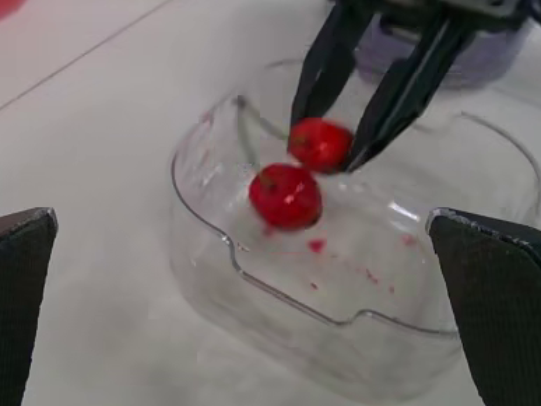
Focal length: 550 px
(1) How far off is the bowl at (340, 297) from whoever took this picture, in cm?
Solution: Around 28.6 cm.
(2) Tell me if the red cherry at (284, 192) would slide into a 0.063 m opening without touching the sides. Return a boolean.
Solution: True
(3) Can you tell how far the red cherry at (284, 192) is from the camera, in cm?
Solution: Around 22.1 cm.
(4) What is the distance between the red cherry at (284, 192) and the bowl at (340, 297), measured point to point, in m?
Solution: Around 0.094 m.
